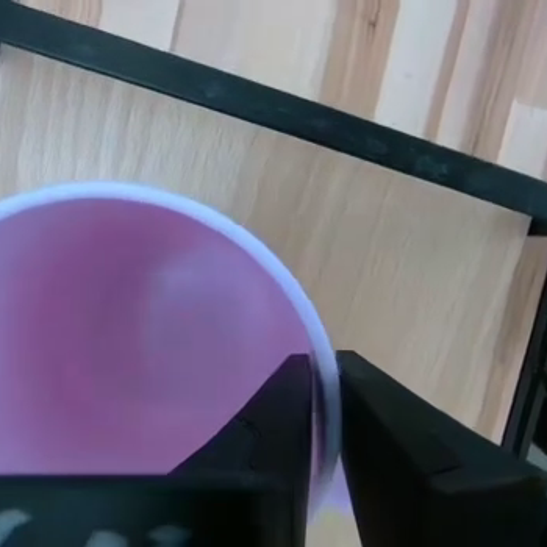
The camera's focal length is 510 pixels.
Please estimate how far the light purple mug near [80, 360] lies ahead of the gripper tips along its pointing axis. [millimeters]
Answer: around 32 mm
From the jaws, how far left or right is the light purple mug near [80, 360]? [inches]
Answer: left: 2.6 in
